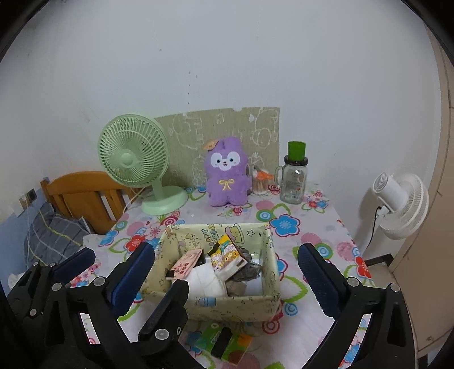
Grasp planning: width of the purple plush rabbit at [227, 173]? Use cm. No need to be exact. From the image, the width of the purple plush rabbit at [227, 173] is estimated at 13 cm.
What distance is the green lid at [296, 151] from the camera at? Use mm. The green lid at [296, 151] lies at roughly 443 mm from the camera.
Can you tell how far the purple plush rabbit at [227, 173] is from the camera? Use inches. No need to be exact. The purple plush rabbit at [227, 173] has a depth from the camera of 20 in.
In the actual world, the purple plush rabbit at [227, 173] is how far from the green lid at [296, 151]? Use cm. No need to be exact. A string stretched from the purple plush rabbit at [227, 173] to the green lid at [296, 151] would measure 21 cm.
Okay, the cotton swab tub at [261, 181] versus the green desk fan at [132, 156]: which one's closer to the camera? Measured from the camera, the closer of the cotton swab tub at [261, 181] and the green desk fan at [132, 156] is the green desk fan.
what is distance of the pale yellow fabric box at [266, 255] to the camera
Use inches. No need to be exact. The pale yellow fabric box at [266, 255] sits 10 in from the camera.
